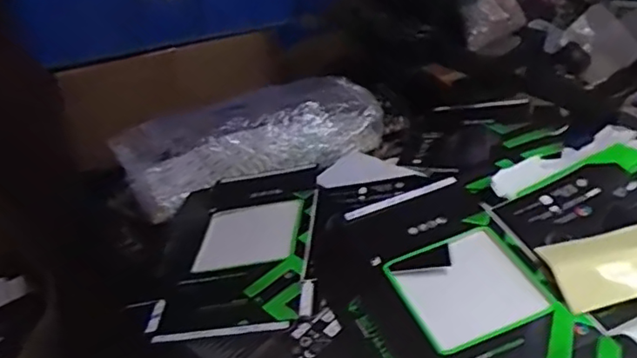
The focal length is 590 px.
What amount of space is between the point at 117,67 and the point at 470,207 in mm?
778

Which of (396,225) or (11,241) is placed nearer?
(396,225)

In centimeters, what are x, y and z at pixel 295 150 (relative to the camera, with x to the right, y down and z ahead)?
(-3.4, -4.2, 86.8)

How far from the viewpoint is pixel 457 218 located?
654 millimetres

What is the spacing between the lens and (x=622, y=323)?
53.9 cm

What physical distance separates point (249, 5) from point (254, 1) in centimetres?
1.6

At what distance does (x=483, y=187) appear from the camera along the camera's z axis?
725mm

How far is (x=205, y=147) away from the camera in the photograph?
86.8 centimetres

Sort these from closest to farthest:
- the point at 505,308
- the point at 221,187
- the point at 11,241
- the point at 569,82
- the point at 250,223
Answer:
the point at 505,308 → the point at 250,223 → the point at 221,187 → the point at 569,82 → the point at 11,241

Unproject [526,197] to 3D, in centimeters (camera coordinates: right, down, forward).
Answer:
(23.5, 2.1, 66.5)

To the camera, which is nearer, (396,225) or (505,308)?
(505,308)

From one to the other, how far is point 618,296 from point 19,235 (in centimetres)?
112.5

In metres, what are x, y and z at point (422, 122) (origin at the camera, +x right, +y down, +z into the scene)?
(0.172, -0.094, 0.975)

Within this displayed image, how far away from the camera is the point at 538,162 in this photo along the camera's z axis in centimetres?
72.9

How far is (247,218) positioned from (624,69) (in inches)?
25.30

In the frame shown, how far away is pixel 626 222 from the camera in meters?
0.621

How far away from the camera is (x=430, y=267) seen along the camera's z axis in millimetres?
606

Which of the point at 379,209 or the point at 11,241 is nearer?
the point at 379,209

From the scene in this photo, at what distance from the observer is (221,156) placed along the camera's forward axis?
34.25 inches

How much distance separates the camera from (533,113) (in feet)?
2.848

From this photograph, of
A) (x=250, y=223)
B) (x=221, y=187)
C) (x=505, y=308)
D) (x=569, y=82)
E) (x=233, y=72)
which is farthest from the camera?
(x=233, y=72)

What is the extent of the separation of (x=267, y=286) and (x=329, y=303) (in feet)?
0.241

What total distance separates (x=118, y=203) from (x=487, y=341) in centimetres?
62.9
